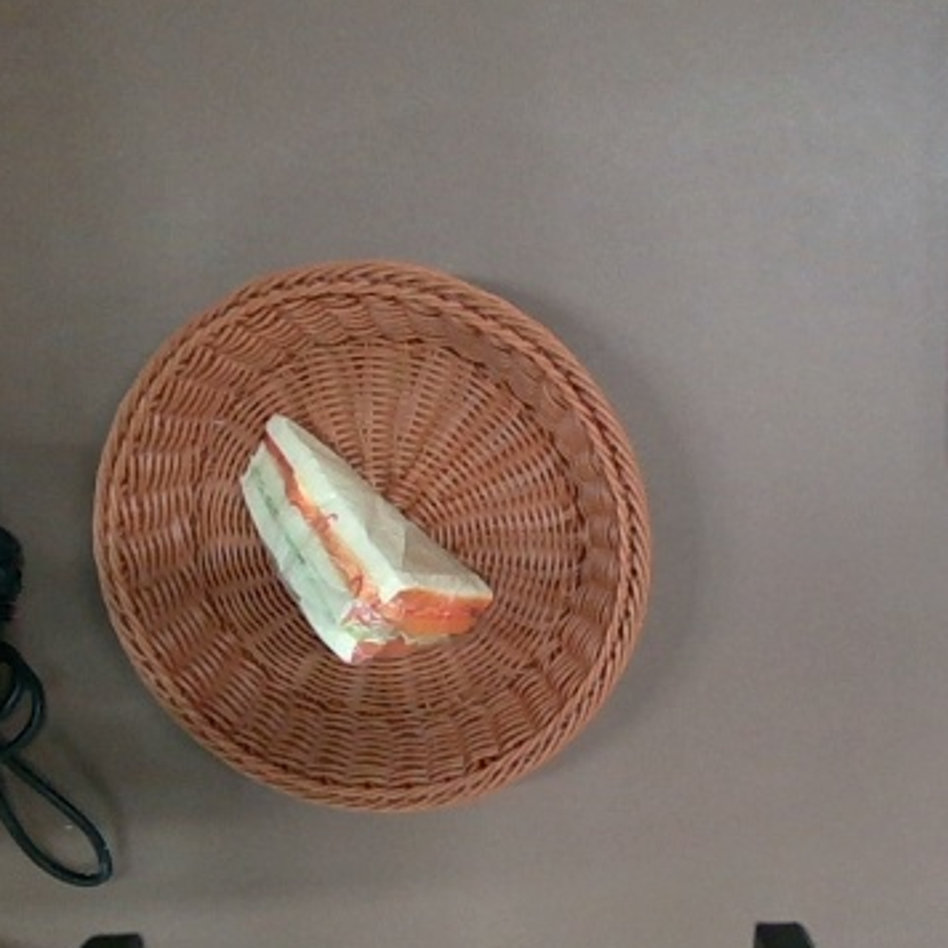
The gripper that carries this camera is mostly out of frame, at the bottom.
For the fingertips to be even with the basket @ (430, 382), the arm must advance 41.7 centimetres.
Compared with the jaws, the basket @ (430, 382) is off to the left.
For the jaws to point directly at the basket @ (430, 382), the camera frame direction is up.
